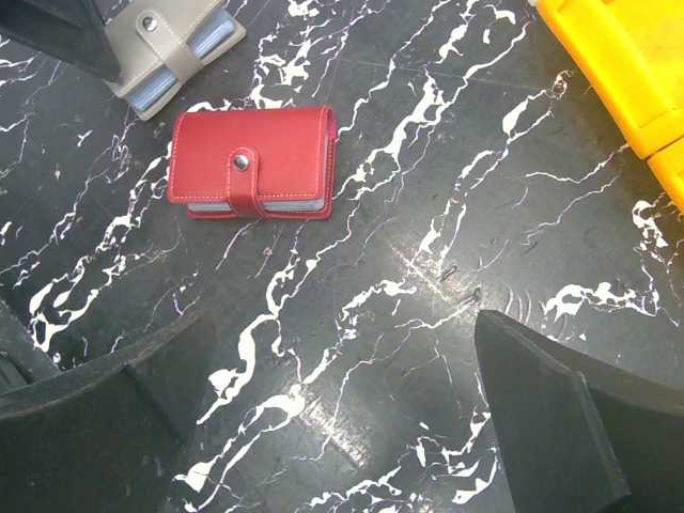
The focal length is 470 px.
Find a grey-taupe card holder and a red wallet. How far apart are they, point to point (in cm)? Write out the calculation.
Grey-taupe card holder: at (168, 34), depth ≈ 32.2 cm
Red wallet: at (253, 155), depth ≈ 29.2 cm
Difference across the image ≈ 11.4 cm
Depth difference = 32.2 - 29.2 = 3.0 cm
Total distance = sqrt(difference across the image^2 + depth difference^2) = sqrt(11.4^2 + 3.0^2) = 11.8 cm
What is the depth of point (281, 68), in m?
0.343
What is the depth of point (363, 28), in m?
0.339
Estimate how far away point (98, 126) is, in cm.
36.0
